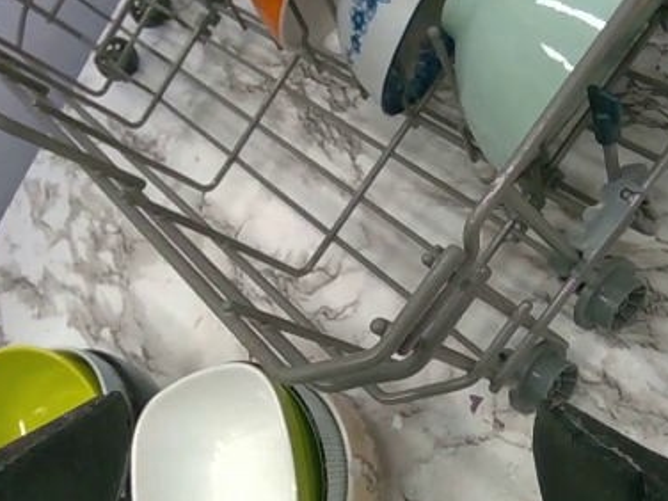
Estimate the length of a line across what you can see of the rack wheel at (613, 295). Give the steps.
True size ≈ 3.2 cm
Edges: (587, 329), (633, 271)
Size in pixels = √((633 - 587)² + (329 - 271)²) = 74 px
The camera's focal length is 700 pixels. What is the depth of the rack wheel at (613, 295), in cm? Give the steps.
Distance = focal length × true size / size in pixels = 700 × 3.2 / 74 = 30.3 cm
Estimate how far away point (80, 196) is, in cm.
59.8
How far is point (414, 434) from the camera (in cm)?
36.6
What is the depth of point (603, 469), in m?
0.107
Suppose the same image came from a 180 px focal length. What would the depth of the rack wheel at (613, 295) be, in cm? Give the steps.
Distance = focal length × true size / size in pixels = 180 × 3.2 / 74 = 7.8 cm
